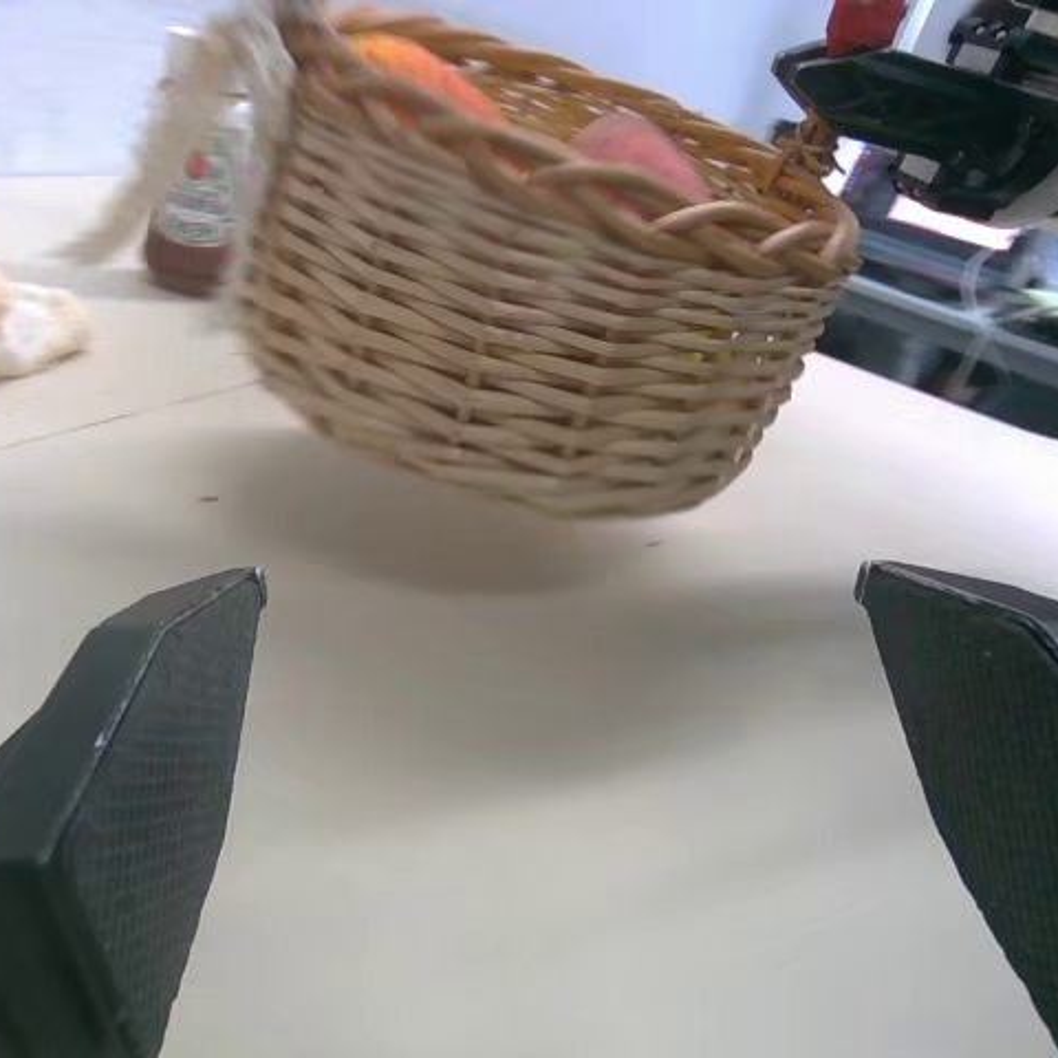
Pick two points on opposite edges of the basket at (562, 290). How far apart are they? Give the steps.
Actual span: about 16.9 cm
Endpoints: (263, 191), (800, 370)
Span in pixels = sqrt((800 - 263)^2 + (370 - 191)^2) = 566 px
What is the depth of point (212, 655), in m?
0.085
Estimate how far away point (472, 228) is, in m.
0.217
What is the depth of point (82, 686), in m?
0.068
